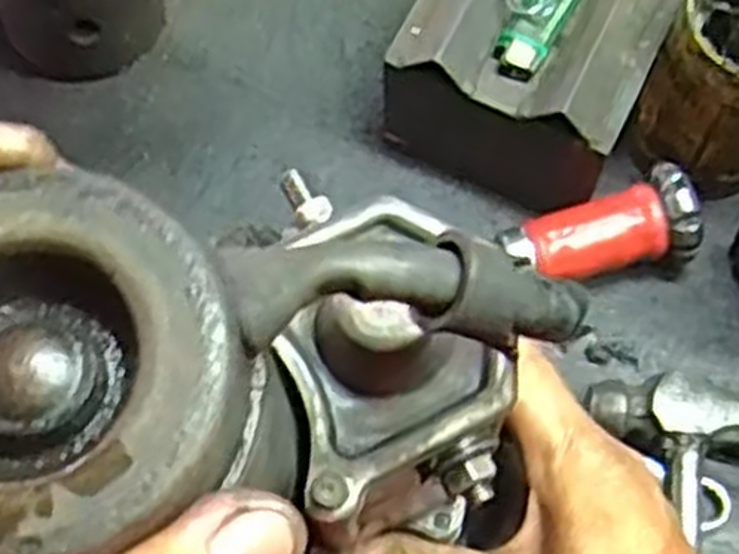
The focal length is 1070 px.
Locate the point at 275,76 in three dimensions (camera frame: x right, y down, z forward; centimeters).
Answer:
(-5.3, -11.3, 62.7)

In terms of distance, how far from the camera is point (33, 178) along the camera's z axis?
0.656ft

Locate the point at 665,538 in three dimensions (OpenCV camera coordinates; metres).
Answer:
(0.088, 0.078, 0.310)

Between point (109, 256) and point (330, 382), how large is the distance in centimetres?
7.8

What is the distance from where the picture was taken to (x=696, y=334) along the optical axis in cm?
55.1

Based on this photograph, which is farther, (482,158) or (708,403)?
(482,158)

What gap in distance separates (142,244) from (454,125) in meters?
0.378

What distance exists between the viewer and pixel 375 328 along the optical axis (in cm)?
24.0

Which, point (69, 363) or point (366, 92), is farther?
point (366, 92)

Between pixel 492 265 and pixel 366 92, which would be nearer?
pixel 492 265

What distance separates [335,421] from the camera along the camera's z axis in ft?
0.818

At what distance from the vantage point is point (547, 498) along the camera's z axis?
0.317m

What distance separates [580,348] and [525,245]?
6.1 cm

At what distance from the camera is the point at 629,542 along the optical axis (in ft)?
1.002

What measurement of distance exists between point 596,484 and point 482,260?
0.137 metres

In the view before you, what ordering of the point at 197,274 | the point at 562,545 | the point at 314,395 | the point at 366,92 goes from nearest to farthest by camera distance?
the point at 197,274 < the point at 314,395 < the point at 562,545 < the point at 366,92

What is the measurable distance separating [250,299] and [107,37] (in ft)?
1.469

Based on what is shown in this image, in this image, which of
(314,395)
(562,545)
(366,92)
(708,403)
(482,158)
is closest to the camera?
(314,395)

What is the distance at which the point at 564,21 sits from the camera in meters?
0.539

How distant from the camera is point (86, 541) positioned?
17.1 centimetres

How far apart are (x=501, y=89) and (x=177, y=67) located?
0.202m

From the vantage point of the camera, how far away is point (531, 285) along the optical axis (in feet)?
0.692

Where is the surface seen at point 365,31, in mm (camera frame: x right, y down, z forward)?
(-2, -141, 641)
